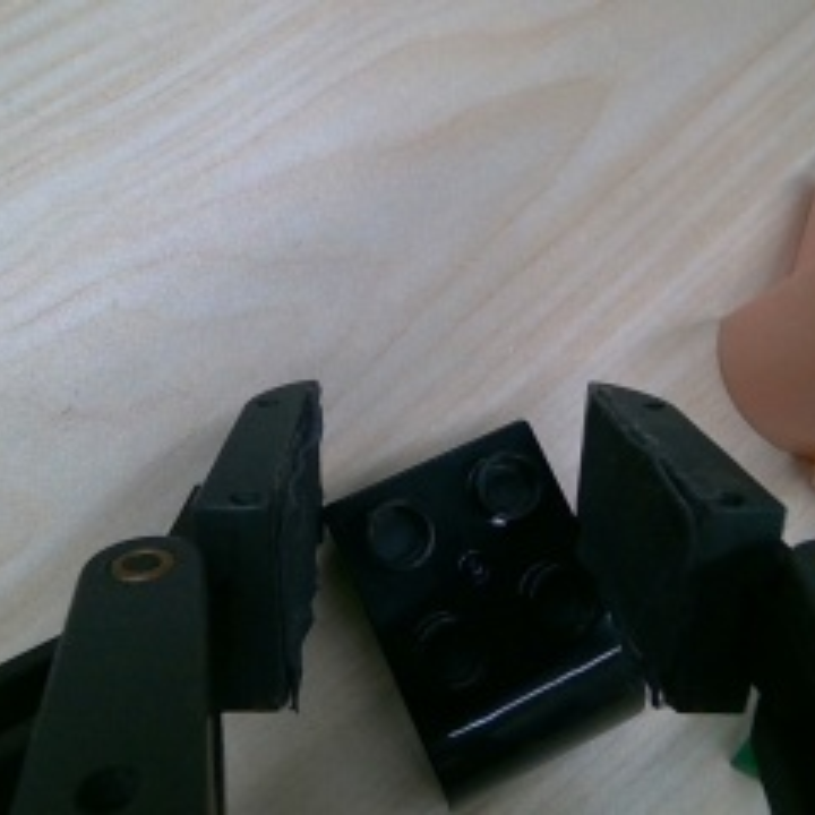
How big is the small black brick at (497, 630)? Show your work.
Real size ≈ 4.2 cm
Endpoints: (422, 462), (545, 738)
Size in pixels = √((545 - 422)² + (738 - 462)²) = 302 px
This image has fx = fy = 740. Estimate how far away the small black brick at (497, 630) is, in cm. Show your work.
Distance from the camera = focal length · real size / size in pixels = 740 · 4.2 / 302 = 10.3 cm
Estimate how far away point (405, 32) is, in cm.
13.8
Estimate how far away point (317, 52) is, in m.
0.136
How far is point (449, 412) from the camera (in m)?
0.123
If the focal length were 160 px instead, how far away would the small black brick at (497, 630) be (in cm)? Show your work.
Distance from the camera = focal length · real size / size in pixels = 160 · 4.2 / 302 = 2.2 cm
